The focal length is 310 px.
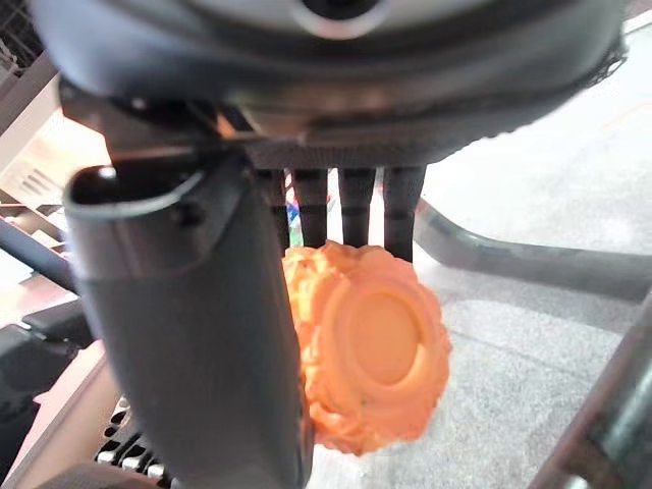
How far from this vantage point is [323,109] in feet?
0.16

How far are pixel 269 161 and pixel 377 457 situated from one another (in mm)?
646

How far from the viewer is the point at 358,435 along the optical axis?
4.52 inches

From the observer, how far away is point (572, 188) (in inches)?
24.65

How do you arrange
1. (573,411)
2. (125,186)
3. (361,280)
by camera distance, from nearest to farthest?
(125,186)
(361,280)
(573,411)

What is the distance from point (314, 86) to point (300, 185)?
8.1cm

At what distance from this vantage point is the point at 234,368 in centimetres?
5.7

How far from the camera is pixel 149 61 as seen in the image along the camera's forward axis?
0.138ft

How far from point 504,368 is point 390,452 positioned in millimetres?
249

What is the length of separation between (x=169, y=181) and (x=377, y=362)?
101 mm

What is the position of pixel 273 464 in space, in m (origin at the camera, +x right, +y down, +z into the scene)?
(-0.012, 0.047, 0.069)

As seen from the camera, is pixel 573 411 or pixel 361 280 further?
pixel 573 411

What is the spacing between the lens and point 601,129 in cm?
66.0

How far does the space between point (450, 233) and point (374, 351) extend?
64.4cm

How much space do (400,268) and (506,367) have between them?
48.5 centimetres

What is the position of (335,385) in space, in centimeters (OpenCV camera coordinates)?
(0.3, 4.7, 11.2)

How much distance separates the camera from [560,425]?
0.39m

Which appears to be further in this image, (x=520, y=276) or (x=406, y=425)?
(x=520, y=276)

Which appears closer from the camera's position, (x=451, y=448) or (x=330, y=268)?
(x=330, y=268)

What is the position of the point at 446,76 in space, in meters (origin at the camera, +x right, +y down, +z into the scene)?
(0.018, -0.026, 0.046)

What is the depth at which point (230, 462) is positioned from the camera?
0.06 metres

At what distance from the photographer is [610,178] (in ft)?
1.88

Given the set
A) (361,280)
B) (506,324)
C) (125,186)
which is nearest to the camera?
(125,186)
